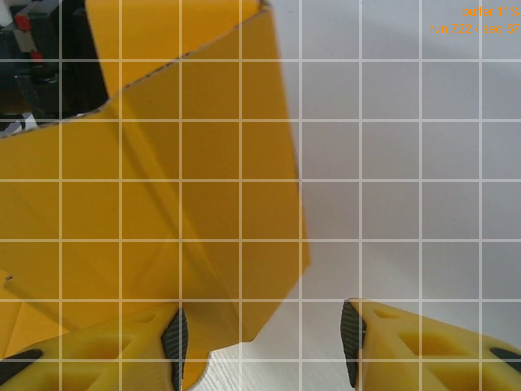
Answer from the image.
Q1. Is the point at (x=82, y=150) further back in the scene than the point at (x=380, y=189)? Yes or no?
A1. No

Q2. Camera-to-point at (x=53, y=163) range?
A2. 2.7 inches

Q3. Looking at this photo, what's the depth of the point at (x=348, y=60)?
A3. 12.0 inches

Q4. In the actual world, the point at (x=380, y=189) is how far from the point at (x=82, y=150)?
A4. 8.5 inches

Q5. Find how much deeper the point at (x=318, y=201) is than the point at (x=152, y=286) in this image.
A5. 6.5 inches

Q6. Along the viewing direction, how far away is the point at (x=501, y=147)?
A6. 8.5 inches

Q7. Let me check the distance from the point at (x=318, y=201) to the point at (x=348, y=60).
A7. 5.8 inches

